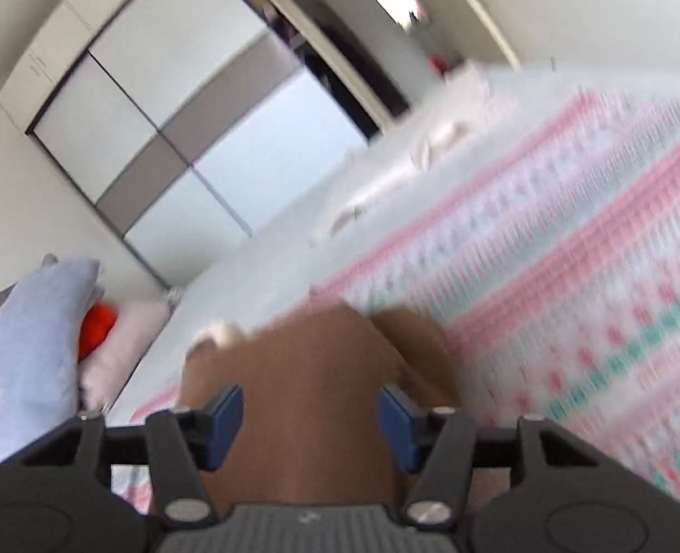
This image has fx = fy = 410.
Depth comparison of point x=499, y=206 and point x=304, y=224: the farther is point x=304, y=224.
Measured from the camera, the closer of point x=106, y=503 and the blue pillow seen at x=26, y=348 is point x=106, y=503.
Looking at point x=453, y=445 and point x=354, y=4, what sits nearer the lens is point x=453, y=445.
